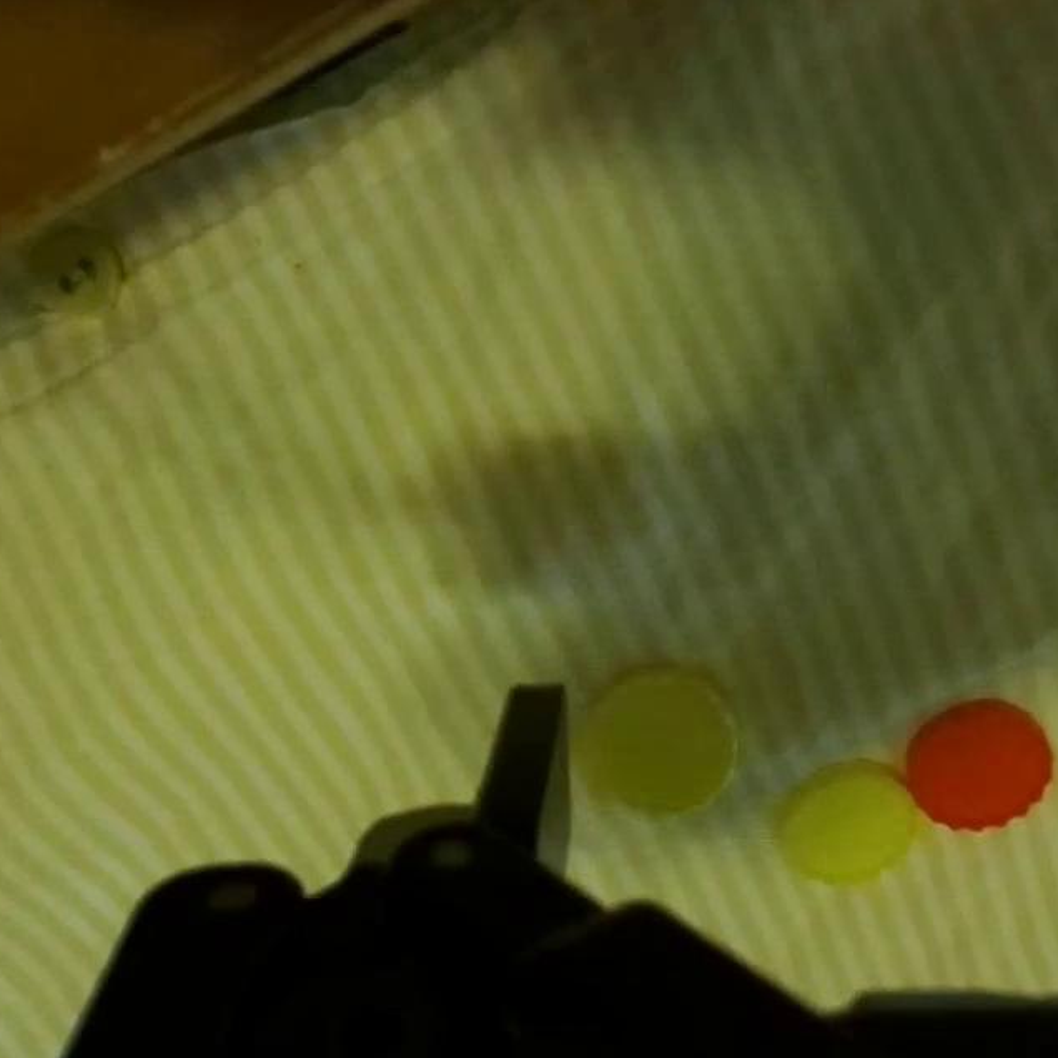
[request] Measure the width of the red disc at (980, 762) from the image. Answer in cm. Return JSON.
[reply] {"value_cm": 3.2}
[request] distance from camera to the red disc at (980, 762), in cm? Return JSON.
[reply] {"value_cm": 26.6}
